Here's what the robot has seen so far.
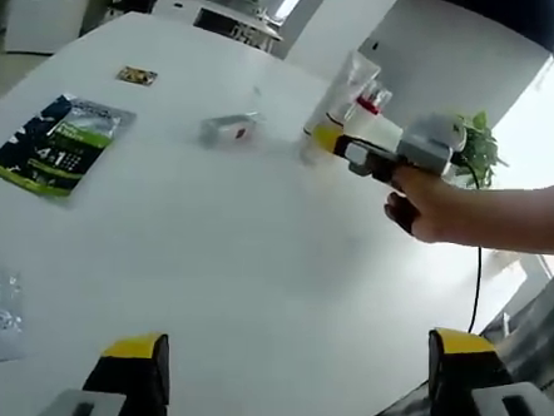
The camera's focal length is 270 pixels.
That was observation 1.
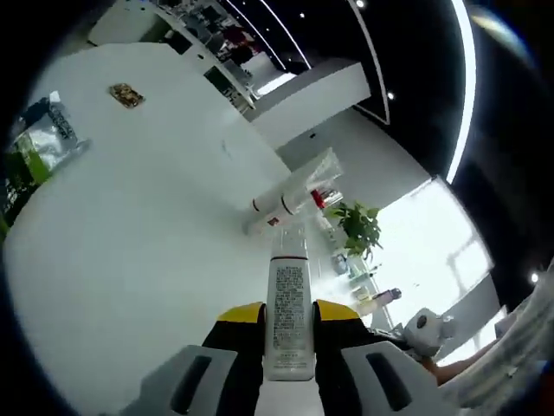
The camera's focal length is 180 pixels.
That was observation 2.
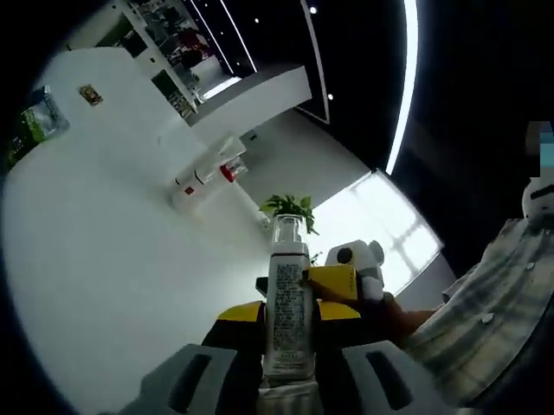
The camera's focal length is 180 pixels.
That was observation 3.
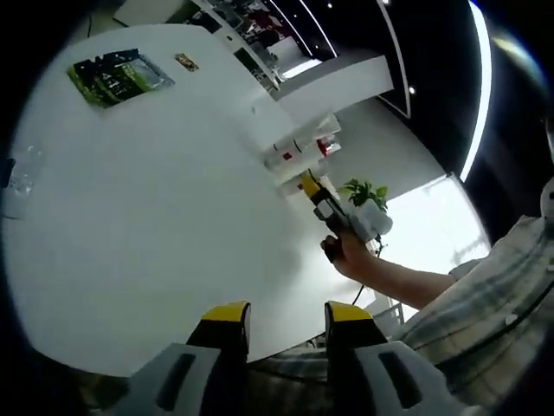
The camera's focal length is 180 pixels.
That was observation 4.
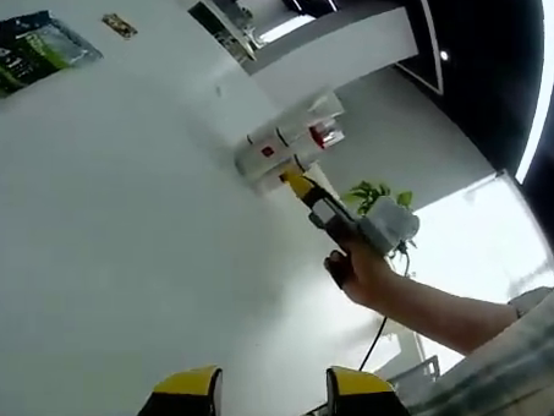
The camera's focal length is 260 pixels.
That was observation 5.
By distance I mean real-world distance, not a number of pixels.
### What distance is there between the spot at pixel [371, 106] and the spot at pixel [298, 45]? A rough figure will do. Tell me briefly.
roughly 1.30 meters

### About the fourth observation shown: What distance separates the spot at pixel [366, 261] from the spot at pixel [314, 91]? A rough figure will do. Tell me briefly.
~2.74 meters

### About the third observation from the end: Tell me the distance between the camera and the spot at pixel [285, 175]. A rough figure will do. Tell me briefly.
2.91 meters from the camera.

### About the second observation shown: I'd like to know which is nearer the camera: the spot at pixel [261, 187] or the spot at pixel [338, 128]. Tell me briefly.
The nearer one is the spot at pixel [261, 187].

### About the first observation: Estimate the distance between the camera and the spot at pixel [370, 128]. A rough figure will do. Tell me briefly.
It's 0.87 meters away.

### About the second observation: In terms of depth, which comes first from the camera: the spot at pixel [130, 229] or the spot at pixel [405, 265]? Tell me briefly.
Going with the spot at pixel [130, 229].

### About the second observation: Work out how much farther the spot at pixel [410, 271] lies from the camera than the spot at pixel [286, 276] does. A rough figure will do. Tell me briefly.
The spot at pixel [410, 271] is farther by 1.75 meters.

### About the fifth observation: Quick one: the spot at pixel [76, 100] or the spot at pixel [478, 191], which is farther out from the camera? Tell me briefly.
The spot at pixel [478, 191] lies farther out.

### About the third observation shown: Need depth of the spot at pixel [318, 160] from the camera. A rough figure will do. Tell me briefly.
Approximately 2.89 meters.

